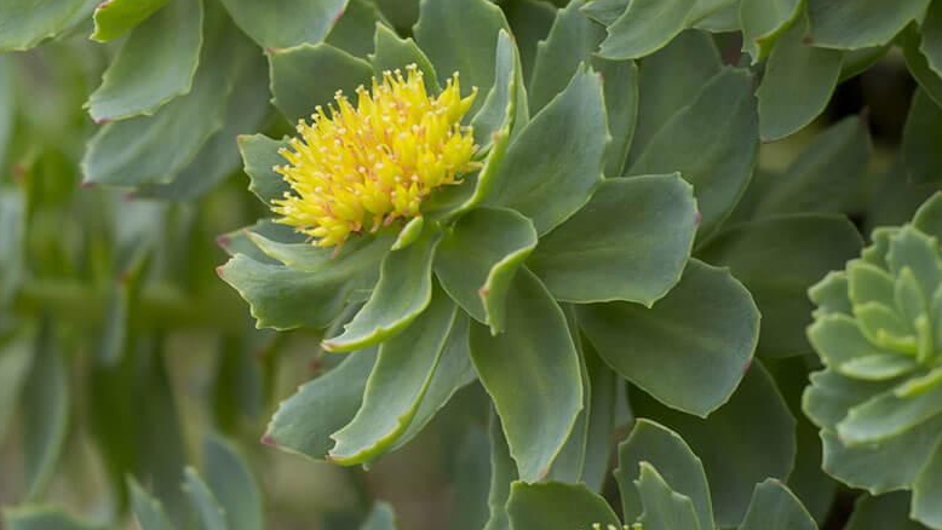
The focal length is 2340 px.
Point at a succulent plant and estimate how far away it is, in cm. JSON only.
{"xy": [470, 235], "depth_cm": 30.0}
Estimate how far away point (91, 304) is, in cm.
41.2
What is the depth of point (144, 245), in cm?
40.9
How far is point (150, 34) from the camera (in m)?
0.324
